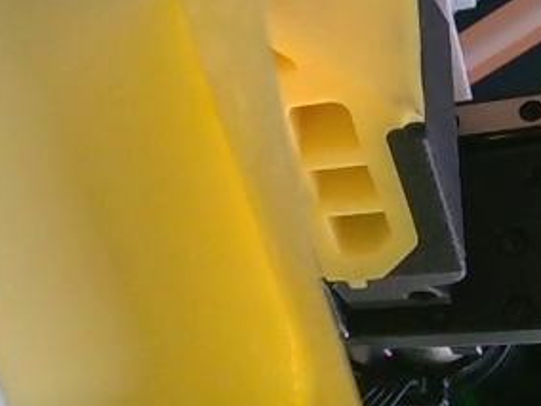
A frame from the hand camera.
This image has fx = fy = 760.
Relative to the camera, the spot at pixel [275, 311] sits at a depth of 7.3 cm.
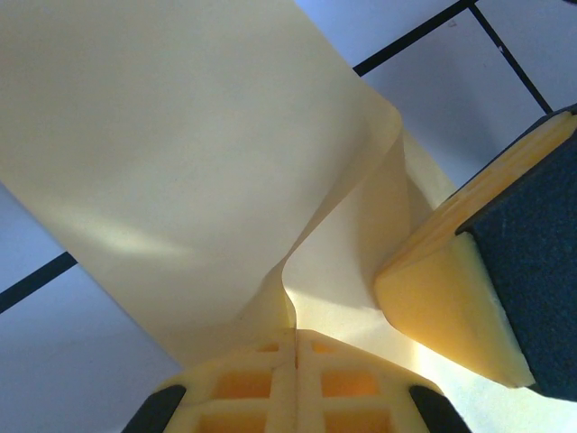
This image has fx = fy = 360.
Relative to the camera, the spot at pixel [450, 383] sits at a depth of 10.6 cm.
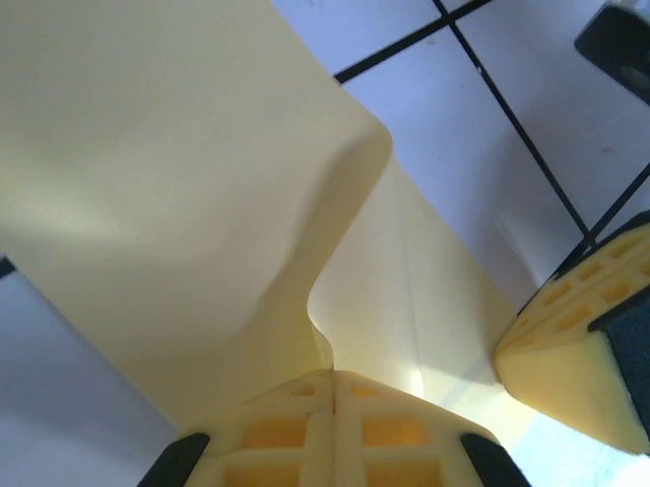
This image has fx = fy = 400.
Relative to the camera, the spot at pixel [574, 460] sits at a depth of 13.6 cm.
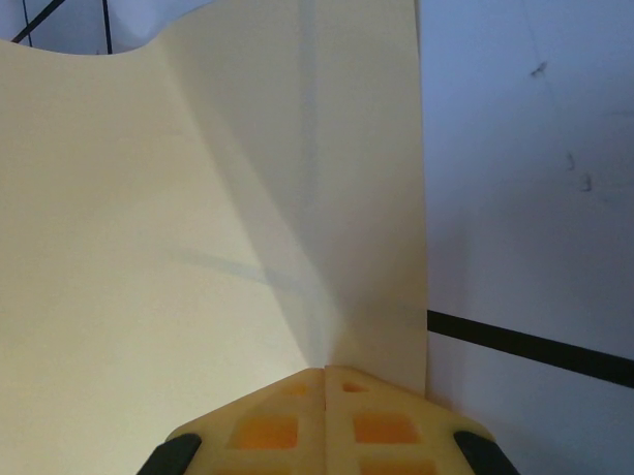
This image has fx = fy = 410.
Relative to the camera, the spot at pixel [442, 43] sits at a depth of 6.5 cm.
